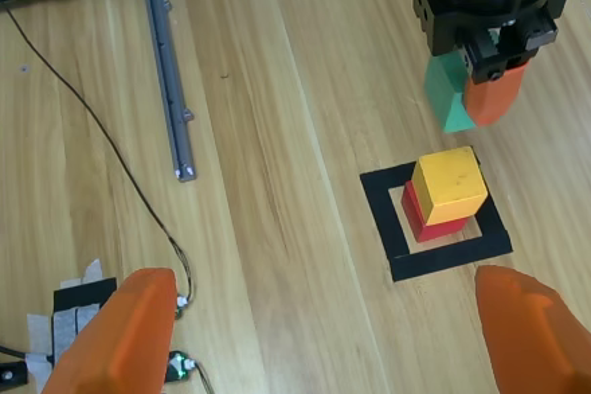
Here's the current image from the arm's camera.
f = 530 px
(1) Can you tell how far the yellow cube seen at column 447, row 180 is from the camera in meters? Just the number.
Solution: 0.372
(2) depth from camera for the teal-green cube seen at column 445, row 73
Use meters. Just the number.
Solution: 0.297
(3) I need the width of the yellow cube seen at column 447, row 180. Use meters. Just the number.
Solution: 0.047
